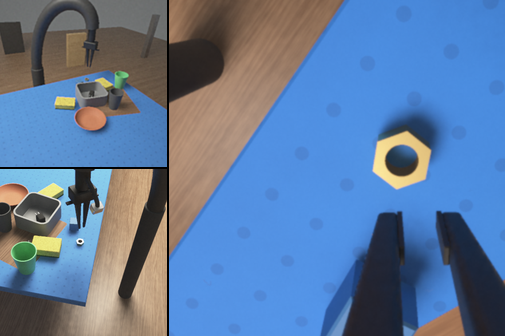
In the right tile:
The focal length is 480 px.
Input: Give the distance from the end effector fingertips to the nut seen at (405,172). (in millimeters)
Output: 92 mm.
